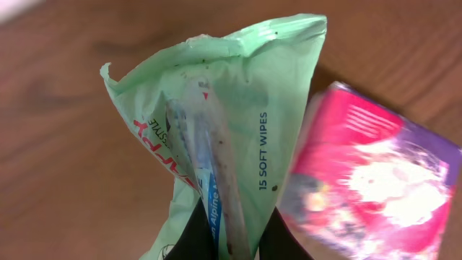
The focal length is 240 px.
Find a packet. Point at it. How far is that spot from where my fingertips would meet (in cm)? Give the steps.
Where the fingertips would meet: pixel (228, 215), depth ≈ 9.5 cm
Packet: pixel (366, 198), depth ≈ 18.0 cm
Forward = object depth - fingertip depth = 18.0 - 9.5 = 8.5 cm
Right of the fingertips ≈ 10.7 cm
Down from the fingertips ≈ 1.9 cm
Straight-line distance = √(forward² + right² + down²) = √(8.5² + 10.7² + 1.9²) = 13.8 cm
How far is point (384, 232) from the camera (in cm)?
18.0
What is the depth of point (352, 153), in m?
0.18
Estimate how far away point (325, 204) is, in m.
0.18
